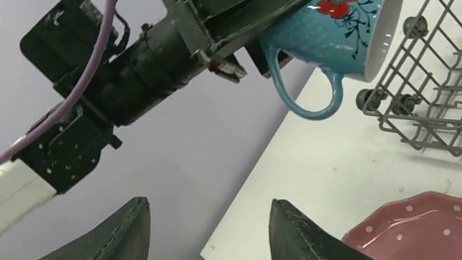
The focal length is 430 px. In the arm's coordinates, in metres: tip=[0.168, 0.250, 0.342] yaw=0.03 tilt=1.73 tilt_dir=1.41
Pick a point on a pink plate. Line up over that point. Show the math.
Pink plate: at (437, 235)
Going straight down, the gripper lands: below the picture
Offset right in the picture ≈ -0.014 m
Offset up in the picture ≈ 0.175 m
Picture right, in the arm's axes = (cos(yaw), sin(yaw)) = (cos(0.03), sin(0.03)) = (1.000, 0.030)
Picture up, in the arm's axes = (-sin(yaw), cos(yaw)) = (-0.030, 1.000)
Move = offset right · picture right + offset up · picture up = -0.014 · (1.000, 0.030) + 0.175 · (-0.030, 1.000) = (-0.019, 0.175) m
New position = tip + move = (0.168, 0.250) + (-0.019, 0.175) = (0.149, 0.425) m
Length of the move = √((-0.019)² + 0.175²) = 0.176 m
Lined up already (within 0.02 m)? 0.176 ≥ 0.02, so no
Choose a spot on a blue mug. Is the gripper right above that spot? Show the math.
Blue mug: at (335, 35)
Going straight down, the gripper lands: below the picture
Offset right in the picture ≈ 0.053 m
Offset up in the picture ≈ 0.167 m
Picture right, in the arm's axes = (cos(yaw), sin(yaw)) = (cos(0.03), sin(0.03)) = (1.000, 0.030)
Picture up, in the arm's axes = (-sin(yaw), cos(yaw)) = (-0.030, 1.000)
Move = offset right · picture right + offset up · picture up = 0.053 · (1.000, 0.030) + 0.167 · (-0.030, 1.000) = (0.048, 0.169) m
New position = tip + move = (0.168, 0.250) + (0.048, 0.169) = (0.216, 0.419) m
Length of the move = √(0.048² + 0.169²) = 0.176 m
Lined up (within 0.02 m)? 0.176 ≥ 0.02, so no
